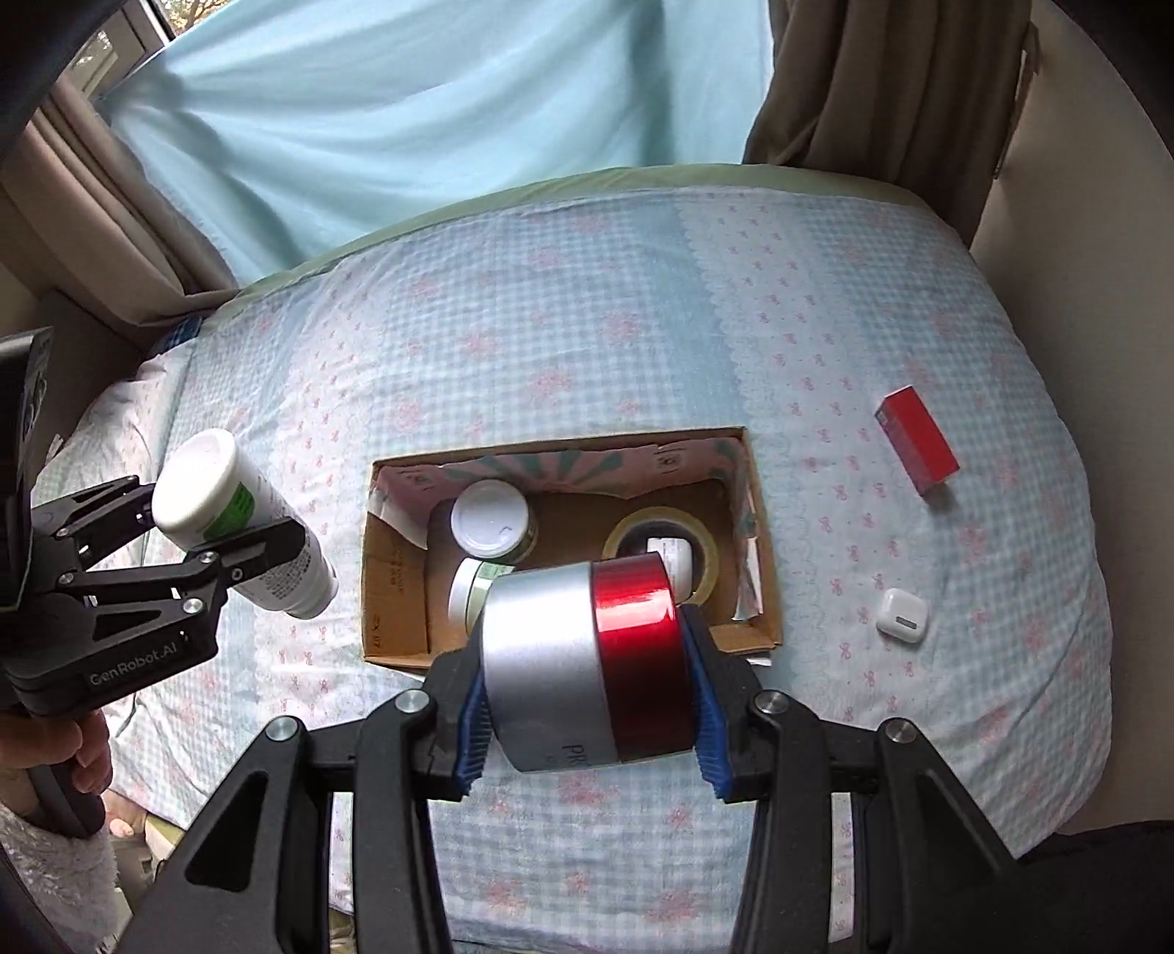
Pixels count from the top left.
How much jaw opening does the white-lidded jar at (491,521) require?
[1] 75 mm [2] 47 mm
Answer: 1
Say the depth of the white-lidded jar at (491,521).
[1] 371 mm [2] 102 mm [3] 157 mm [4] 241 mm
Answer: 1
